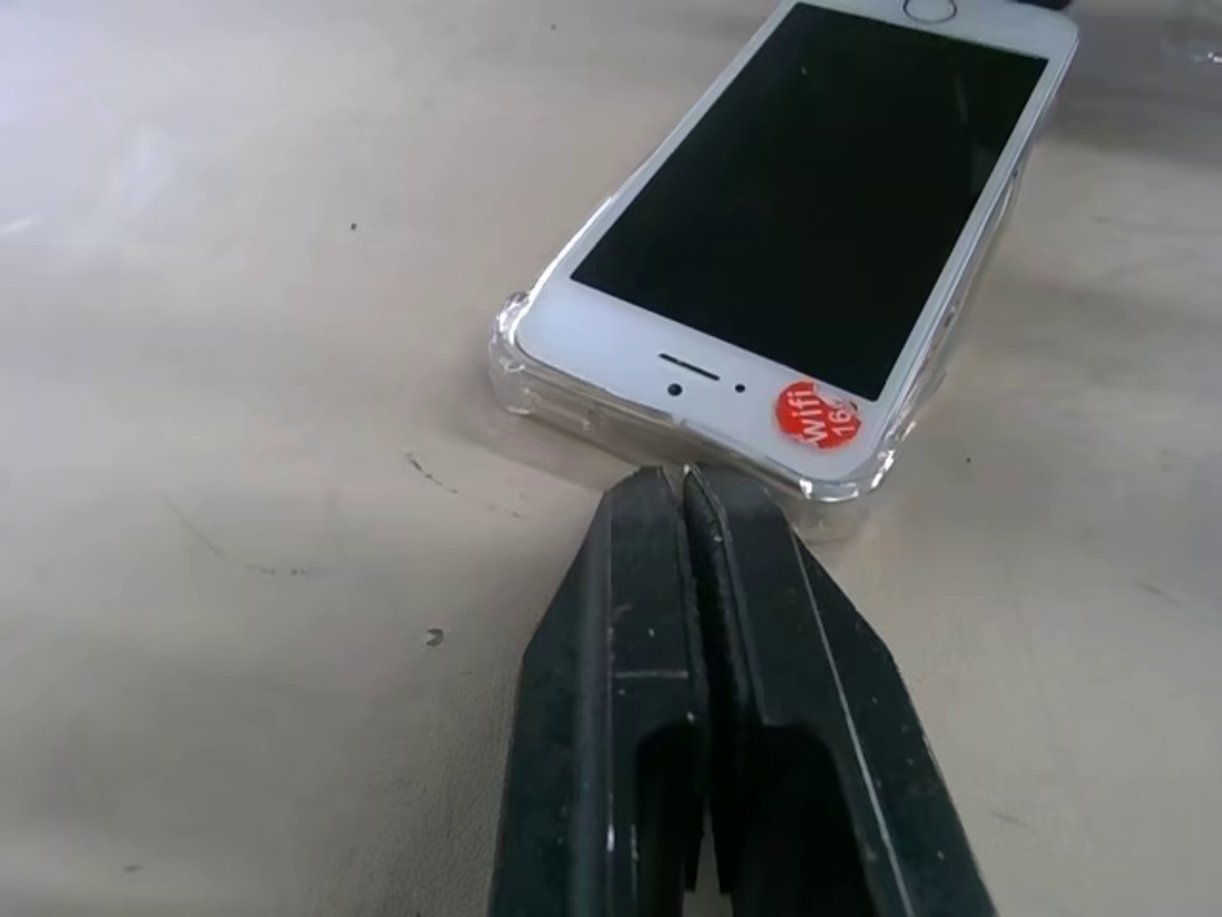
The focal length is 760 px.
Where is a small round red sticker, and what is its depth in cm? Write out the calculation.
Position in the image: (821, 421)
Endpoints: (778, 397), (854, 437)
Size in the image = sqrt((854 - 778)**2 + (437 - 397)**2) = 86 px
Real size ~ 1.1 cm
Distance = focal length * real size / size in the image = 760 * 1.1 / 86 = 9.7 cm
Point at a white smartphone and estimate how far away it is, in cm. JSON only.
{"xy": [757, 295], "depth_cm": 11.2}
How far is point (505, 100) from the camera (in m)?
0.16
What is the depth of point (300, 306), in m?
0.13
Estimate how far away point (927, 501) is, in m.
0.10
